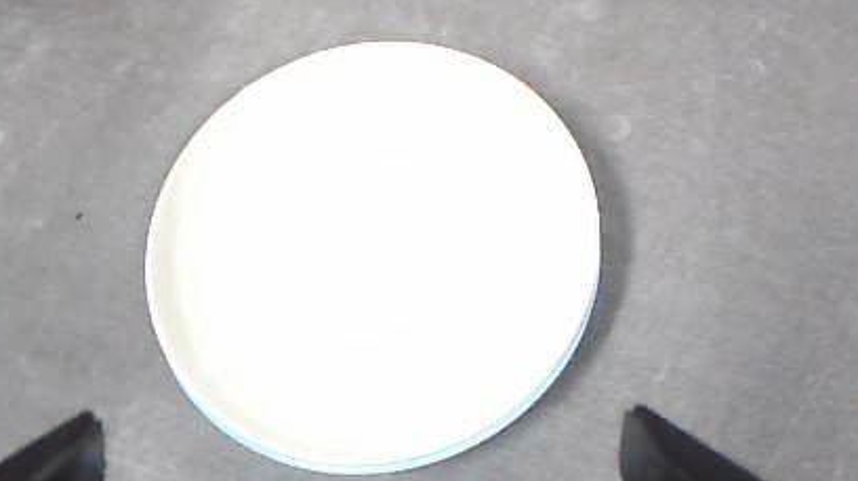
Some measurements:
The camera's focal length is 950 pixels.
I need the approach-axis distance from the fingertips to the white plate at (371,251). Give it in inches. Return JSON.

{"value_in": 12.0}

